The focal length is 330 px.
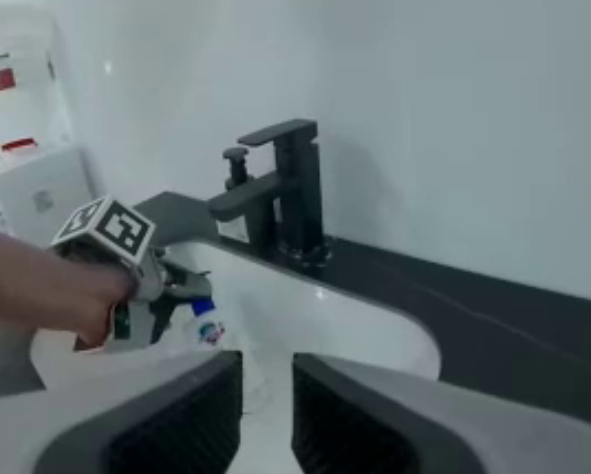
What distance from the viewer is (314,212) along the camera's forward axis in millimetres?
443

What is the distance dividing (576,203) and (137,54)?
2.432ft

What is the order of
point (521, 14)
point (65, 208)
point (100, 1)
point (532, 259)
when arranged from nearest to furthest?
point (521, 14)
point (532, 259)
point (100, 1)
point (65, 208)

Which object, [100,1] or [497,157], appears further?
[100,1]

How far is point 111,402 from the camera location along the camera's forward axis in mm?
75

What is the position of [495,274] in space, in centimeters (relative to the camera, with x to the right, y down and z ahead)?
(25.0, 5.2, 39.4)

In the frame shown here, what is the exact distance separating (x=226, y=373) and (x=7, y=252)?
262mm

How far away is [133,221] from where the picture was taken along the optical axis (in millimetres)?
350

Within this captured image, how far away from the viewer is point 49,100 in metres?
0.790

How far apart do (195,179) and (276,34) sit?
0.342m

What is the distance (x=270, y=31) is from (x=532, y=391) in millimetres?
500

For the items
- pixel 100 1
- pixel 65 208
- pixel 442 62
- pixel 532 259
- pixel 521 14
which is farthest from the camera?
pixel 65 208

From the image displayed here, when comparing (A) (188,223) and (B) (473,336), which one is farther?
(A) (188,223)

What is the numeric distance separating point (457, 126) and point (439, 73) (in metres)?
0.061

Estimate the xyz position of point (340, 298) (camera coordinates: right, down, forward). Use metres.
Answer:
(0.055, 0.075, 0.406)

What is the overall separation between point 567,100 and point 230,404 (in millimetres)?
374

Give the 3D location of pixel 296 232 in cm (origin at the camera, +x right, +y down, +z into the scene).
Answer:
(0.2, -0.6, 44.9)

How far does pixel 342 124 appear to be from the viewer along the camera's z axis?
1.343 ft

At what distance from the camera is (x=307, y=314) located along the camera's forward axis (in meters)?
0.438

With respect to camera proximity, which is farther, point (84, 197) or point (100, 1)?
point (84, 197)

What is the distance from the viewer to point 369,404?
7.7 centimetres

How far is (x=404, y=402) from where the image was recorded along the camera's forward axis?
0.254ft

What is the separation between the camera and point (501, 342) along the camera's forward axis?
312 millimetres
